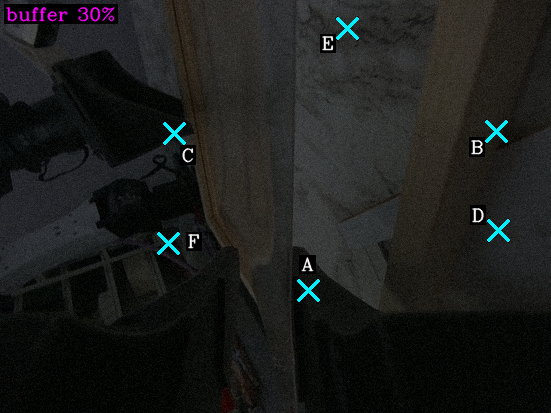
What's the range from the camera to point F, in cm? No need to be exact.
about 295 cm

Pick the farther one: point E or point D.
point E

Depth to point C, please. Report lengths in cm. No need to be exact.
about 35 cm

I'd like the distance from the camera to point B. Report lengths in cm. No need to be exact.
about 10 cm

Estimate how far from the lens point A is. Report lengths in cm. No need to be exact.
about 9 cm

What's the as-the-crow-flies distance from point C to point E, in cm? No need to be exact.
about 24 cm

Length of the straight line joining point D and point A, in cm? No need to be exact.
about 7 cm

